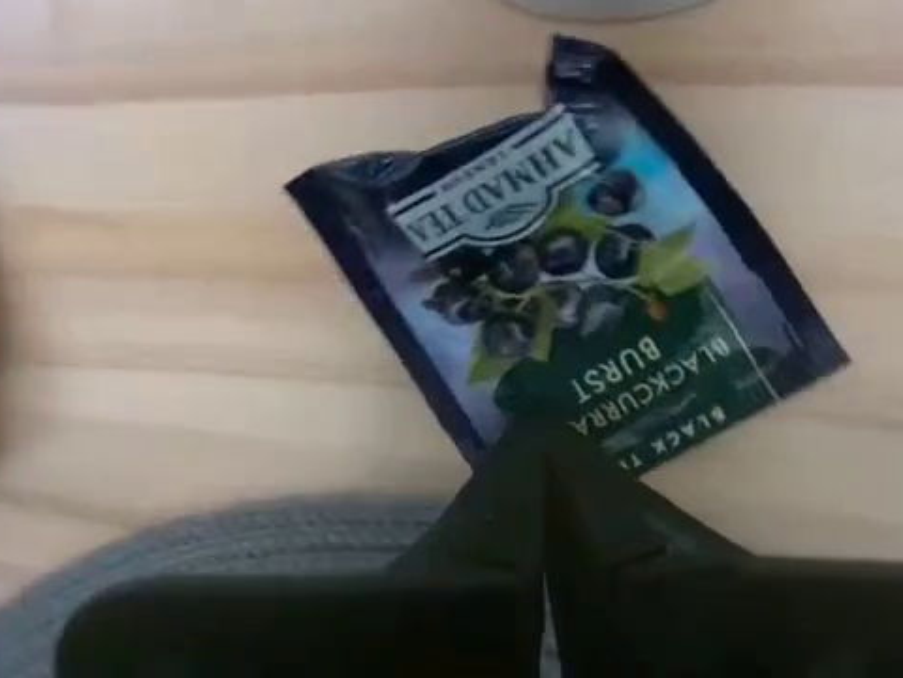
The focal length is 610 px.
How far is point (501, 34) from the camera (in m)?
0.11
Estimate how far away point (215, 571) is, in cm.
12.4
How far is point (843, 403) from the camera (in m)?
0.10
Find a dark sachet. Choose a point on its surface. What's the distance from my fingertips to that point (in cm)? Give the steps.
Where the fingertips would meet: at (539, 447), depth: about 10.9 cm
Dark sachet: at (574, 283), depth: about 9.9 cm
Ahead = object depth - fingertip depth = 9.9 - 10.9 = -1.0 cm
Right of the fingertips: about 0.5 cm
Down from the fingertips: about -2.8 cm
Straight-line distance = sqrt(ahead^2 + right^2 + down^2) = sqrt((-1.0)^2 + 0.5^2 + (-2.8)^2) = 3.0 cm
